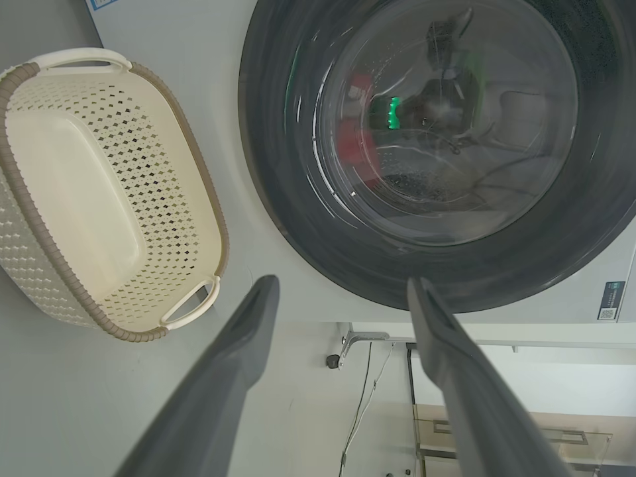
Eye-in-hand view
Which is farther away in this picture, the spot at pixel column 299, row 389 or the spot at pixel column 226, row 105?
The spot at pixel column 299, row 389.
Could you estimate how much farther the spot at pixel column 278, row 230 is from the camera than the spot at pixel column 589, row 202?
16.1 cm.
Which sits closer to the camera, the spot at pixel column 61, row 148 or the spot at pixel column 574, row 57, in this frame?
The spot at pixel column 574, row 57.
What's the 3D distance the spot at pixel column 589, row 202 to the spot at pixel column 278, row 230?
40.2 cm.
